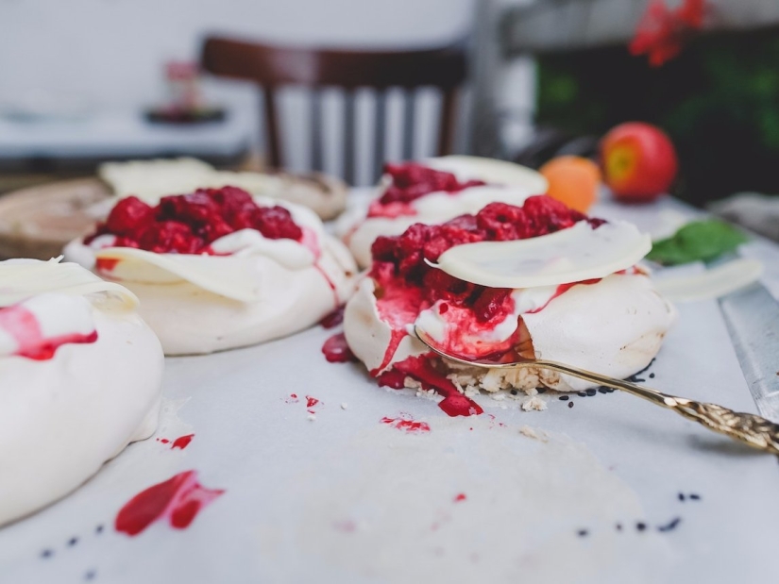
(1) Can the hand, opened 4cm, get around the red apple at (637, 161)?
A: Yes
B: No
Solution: B
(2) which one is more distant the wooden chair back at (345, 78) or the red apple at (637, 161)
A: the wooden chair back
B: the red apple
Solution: A
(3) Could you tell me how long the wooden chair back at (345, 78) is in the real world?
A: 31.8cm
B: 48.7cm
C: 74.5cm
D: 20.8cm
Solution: A
